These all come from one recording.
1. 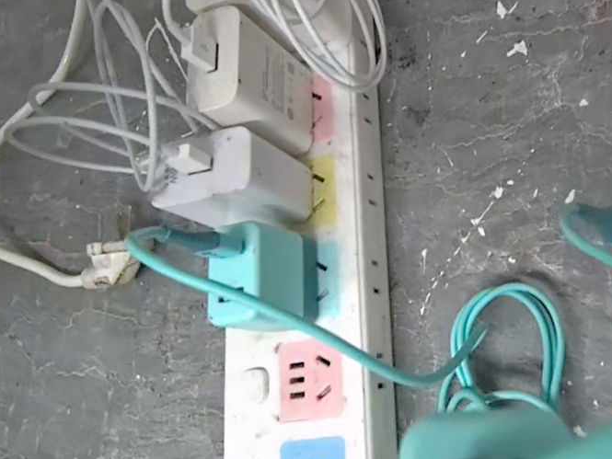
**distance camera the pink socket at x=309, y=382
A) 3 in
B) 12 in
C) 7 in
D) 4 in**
B)

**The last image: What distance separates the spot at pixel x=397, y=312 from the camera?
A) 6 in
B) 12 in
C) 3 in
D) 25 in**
B)

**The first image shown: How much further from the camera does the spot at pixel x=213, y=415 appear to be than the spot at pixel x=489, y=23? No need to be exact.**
2 in

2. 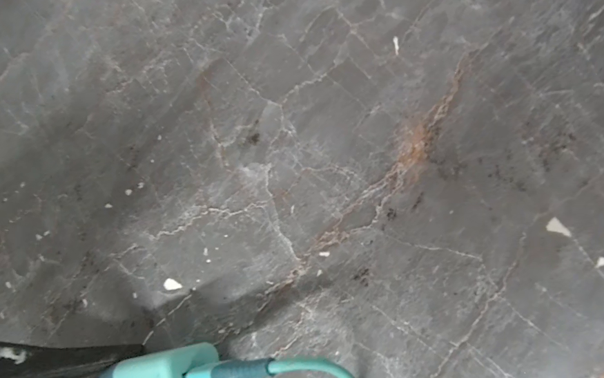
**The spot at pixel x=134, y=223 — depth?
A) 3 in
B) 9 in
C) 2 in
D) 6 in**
B)

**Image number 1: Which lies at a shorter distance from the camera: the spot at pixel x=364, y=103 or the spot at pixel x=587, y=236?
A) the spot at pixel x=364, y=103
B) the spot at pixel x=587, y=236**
B)

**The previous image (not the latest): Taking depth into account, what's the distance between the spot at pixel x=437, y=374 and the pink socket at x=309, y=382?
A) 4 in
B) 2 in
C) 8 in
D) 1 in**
B)

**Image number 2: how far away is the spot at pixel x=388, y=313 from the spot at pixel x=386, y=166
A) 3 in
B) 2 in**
B)

